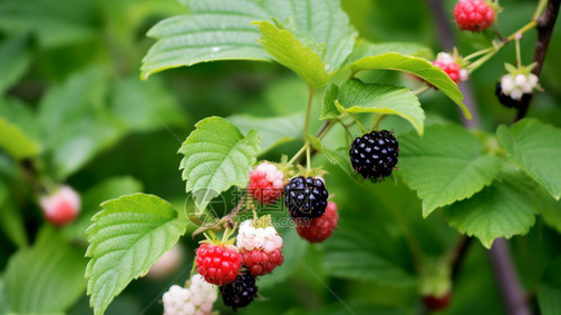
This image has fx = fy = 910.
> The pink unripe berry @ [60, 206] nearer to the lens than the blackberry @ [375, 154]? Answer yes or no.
No
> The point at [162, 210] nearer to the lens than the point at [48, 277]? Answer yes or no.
Yes
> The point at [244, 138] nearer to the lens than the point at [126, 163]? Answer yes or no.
Yes
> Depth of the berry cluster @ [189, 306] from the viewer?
0.34 m
